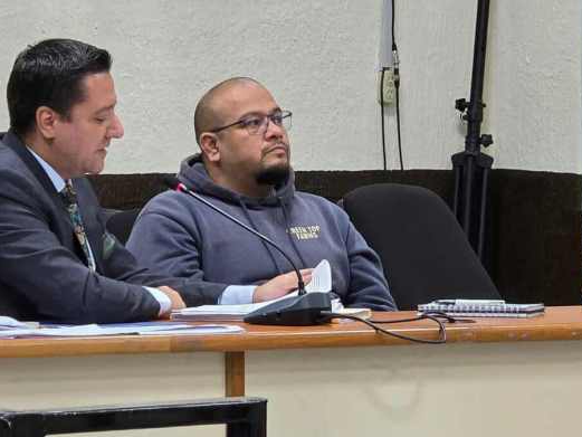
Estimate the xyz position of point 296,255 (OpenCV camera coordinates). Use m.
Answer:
(0.01, 0.09, 5.88)

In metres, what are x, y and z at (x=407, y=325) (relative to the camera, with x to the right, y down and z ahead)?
(0.20, 0.18, 4.17)

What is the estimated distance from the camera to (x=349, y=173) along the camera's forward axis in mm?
7988

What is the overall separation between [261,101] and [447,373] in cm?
210

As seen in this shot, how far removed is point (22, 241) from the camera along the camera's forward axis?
4.58 meters

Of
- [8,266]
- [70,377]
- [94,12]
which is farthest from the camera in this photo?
[94,12]

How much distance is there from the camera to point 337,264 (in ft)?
19.5

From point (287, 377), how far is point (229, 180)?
2253 mm

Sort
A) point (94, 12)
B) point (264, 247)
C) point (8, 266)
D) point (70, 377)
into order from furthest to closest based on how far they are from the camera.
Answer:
point (94, 12) > point (264, 247) > point (8, 266) > point (70, 377)

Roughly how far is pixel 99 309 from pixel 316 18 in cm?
349

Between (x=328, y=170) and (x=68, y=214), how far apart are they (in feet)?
10.0

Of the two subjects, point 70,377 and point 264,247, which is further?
point 264,247

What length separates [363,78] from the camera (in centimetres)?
806

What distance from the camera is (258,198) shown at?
610cm

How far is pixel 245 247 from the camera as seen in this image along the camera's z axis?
5.78 meters

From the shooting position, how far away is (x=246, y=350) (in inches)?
149

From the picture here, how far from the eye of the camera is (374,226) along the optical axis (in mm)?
6247

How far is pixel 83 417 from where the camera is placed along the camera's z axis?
2610 millimetres

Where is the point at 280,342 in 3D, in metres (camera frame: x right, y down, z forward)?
(-0.02, 0.19, 3.84)

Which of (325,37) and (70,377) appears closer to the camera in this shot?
(70,377)

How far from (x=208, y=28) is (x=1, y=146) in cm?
281

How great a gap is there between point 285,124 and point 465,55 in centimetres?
81

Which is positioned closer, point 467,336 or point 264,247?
point 467,336
